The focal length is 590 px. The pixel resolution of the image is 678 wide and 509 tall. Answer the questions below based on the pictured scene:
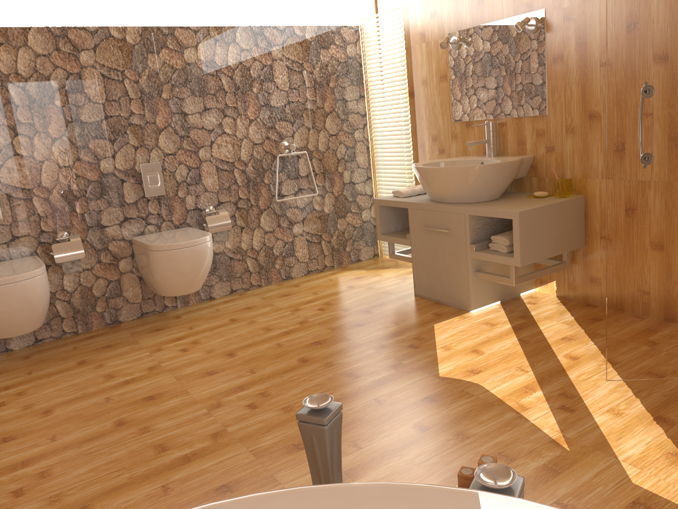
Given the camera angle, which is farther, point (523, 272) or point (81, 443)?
point (523, 272)

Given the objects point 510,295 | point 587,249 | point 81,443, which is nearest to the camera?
point 81,443

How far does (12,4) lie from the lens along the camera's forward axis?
3042 millimetres

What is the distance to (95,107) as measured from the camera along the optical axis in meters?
3.32

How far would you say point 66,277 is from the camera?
336cm

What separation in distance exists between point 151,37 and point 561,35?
227 centimetres

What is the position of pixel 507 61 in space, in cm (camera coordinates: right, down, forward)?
(92, -106, 321)

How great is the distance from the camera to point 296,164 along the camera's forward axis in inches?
160

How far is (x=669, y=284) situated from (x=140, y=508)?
191 cm

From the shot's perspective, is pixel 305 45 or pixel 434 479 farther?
pixel 305 45

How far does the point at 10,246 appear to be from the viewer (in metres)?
3.18

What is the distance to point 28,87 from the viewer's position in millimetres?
3132

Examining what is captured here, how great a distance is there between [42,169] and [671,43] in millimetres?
3015

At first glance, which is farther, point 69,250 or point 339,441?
point 69,250

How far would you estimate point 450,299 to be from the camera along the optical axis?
10.7ft

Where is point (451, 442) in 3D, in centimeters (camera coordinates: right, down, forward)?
(37, 62, 194)

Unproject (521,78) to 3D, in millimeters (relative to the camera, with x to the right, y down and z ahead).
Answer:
(982, -946, 3159)

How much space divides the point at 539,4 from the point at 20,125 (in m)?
2.78

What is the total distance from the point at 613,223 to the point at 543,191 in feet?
3.86

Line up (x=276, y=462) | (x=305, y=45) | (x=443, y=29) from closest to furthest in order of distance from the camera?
(x=276, y=462) → (x=443, y=29) → (x=305, y=45)

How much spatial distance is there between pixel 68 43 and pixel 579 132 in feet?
9.01

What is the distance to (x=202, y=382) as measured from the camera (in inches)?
102

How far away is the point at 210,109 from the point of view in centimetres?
369
